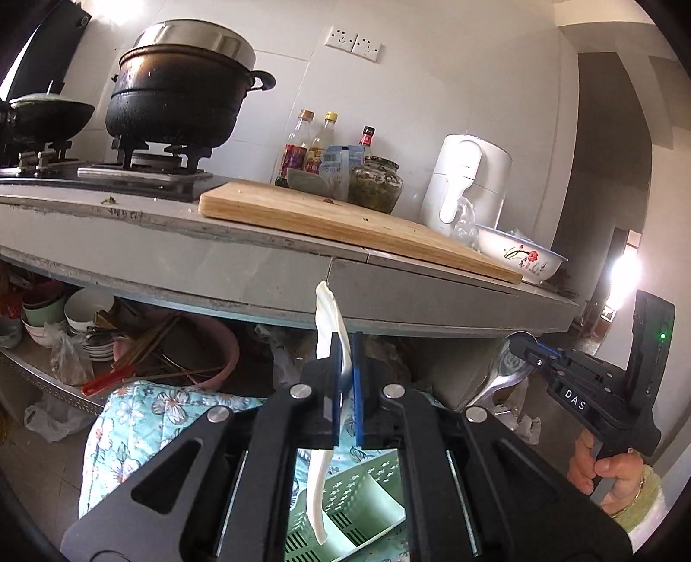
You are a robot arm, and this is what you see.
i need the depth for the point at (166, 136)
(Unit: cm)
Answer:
30.5 cm.
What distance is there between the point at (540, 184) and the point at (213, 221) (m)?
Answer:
1.415 m.
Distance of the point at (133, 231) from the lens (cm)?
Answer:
17.7 cm.
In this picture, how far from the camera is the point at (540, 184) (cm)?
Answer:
101.9 cm.
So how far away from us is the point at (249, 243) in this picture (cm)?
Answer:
21.5 cm.
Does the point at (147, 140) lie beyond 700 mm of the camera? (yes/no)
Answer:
No.
